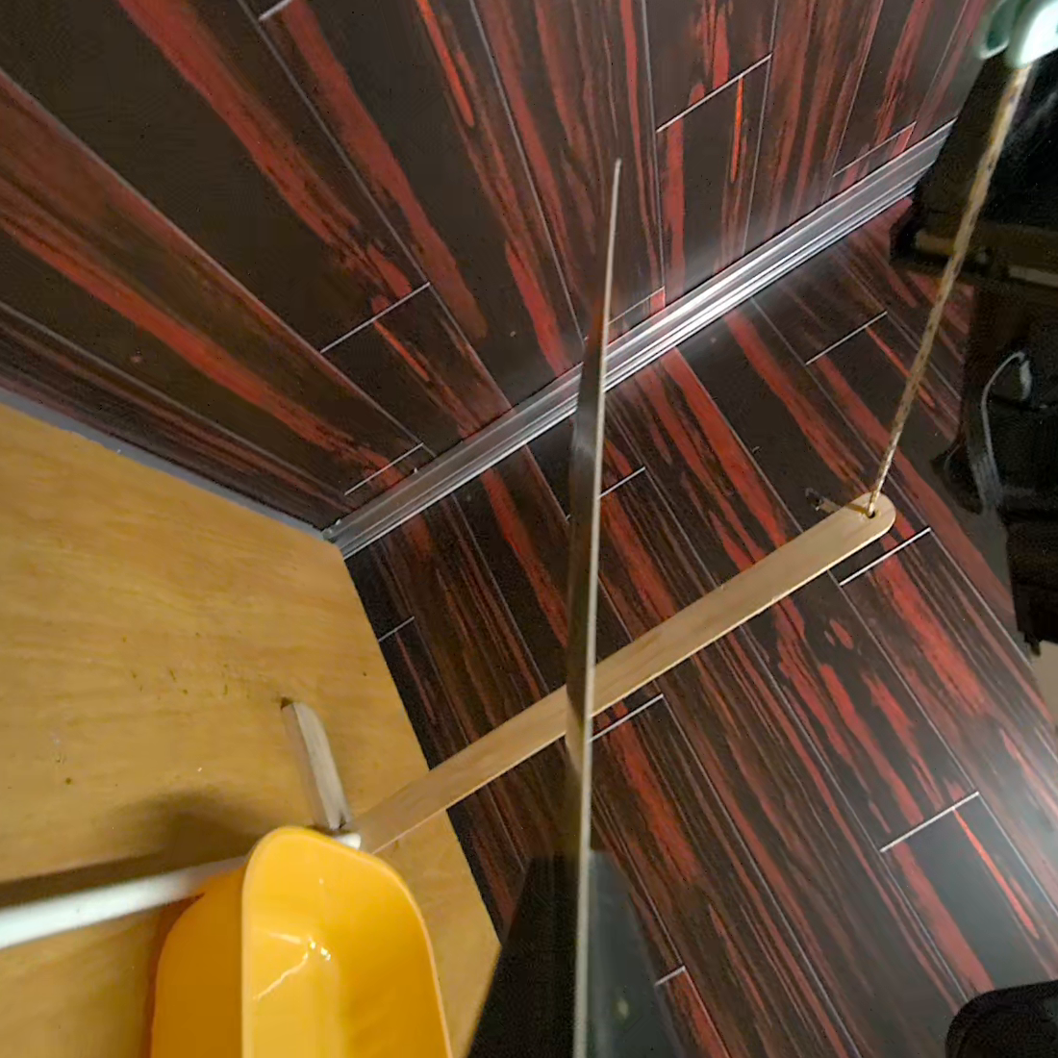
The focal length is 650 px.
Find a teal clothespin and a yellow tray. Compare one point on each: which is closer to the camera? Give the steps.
Teal clothespin: pixel (1038, 16), depth ≈ 15.2 cm
Yellow tray: pixel (294, 966), depth ≈ 38.2 cm
Comparison: 15.2 < 38.2
Closer: teal clothespin
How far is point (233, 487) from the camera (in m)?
0.642
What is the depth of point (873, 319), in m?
0.746
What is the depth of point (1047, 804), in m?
0.610
